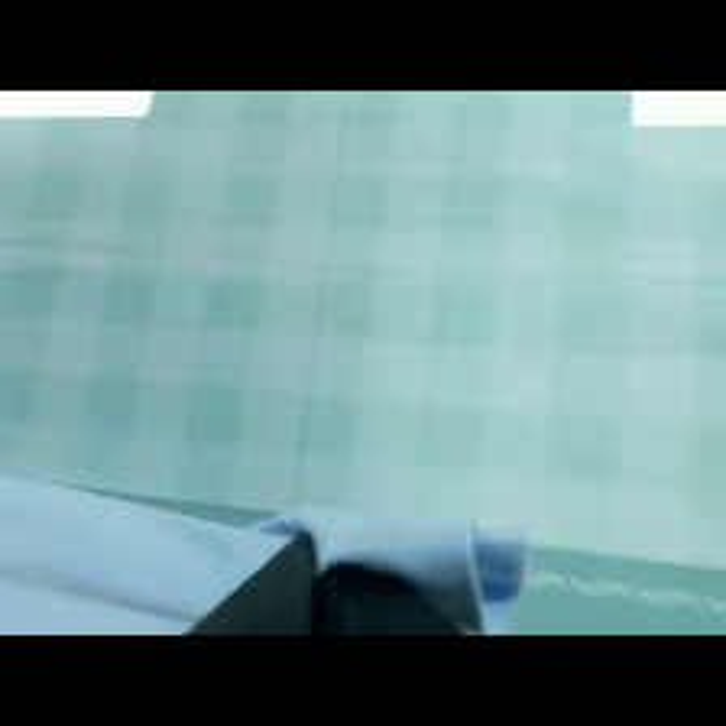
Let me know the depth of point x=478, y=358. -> 18.9 inches
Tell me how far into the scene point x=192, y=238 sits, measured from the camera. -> 21.3 inches
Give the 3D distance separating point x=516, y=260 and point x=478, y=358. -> 2.8 inches
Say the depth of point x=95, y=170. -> 22.7 inches
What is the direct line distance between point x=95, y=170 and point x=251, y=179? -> 5.0 inches
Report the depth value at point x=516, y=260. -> 19.1 inches
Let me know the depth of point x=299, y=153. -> 21.3 inches
